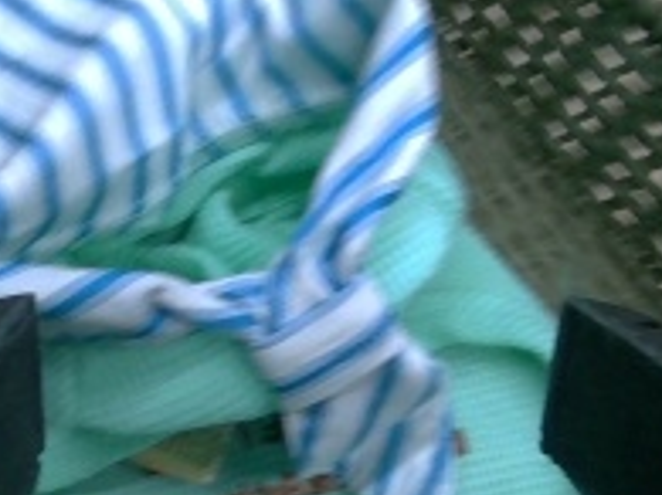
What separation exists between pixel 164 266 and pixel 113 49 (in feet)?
0.17

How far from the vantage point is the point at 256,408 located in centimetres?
15.0

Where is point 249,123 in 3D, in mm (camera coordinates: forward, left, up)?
(194, 22, 32)

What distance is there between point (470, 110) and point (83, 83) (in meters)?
0.14

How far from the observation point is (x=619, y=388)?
0.290ft

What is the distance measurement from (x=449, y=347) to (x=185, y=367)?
0.08 meters

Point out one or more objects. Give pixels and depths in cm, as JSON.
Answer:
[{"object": "striped cloth", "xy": [191, 144], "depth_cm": 18.6}]

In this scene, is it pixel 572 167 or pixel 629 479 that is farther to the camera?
pixel 572 167

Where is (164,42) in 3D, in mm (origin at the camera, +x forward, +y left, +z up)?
(168, 38, 47)

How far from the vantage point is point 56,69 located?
15.9cm

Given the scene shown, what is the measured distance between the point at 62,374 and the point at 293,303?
52mm

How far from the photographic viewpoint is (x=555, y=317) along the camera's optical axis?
223mm

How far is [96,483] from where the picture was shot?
0.572 ft

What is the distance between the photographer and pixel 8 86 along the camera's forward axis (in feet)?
0.52

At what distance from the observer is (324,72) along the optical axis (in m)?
0.19

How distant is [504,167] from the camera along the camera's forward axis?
24.2 cm

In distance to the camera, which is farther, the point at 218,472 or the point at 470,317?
the point at 470,317

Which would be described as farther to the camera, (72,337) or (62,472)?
(62,472)
